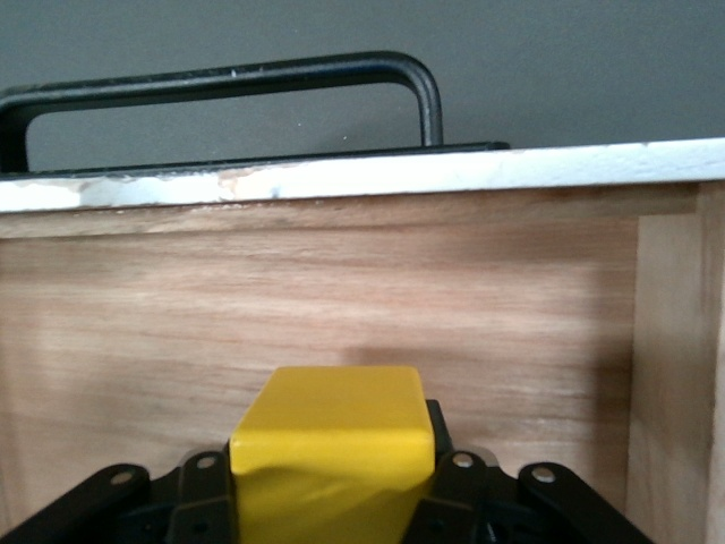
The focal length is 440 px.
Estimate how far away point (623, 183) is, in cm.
9.9
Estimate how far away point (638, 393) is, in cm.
16.3
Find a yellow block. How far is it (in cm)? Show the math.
Pixel: (331, 448)
Endpoints: (230, 455), (433, 455)
Apparent size = 433 - 230 = 203 px
True size ≈ 5.0 cm
Distance from the camera = focal length * true size / apparent size = 440 * 5.0 / 203 = 10.8 cm
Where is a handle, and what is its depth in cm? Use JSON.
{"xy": [378, 67], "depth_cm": 13.1}
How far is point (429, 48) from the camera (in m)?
0.265
